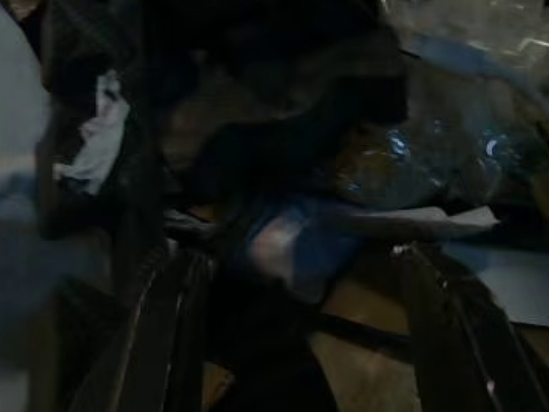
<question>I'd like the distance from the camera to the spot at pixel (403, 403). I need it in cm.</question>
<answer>20.3 cm</answer>
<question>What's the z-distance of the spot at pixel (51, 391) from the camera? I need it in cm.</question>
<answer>13.8 cm</answer>
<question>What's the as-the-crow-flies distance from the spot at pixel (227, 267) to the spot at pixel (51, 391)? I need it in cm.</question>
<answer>9.8 cm</answer>
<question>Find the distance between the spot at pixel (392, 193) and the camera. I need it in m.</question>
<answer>0.214 m</answer>
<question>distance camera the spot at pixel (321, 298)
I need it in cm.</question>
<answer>23.1 cm</answer>
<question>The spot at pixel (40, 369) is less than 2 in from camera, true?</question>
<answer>no</answer>
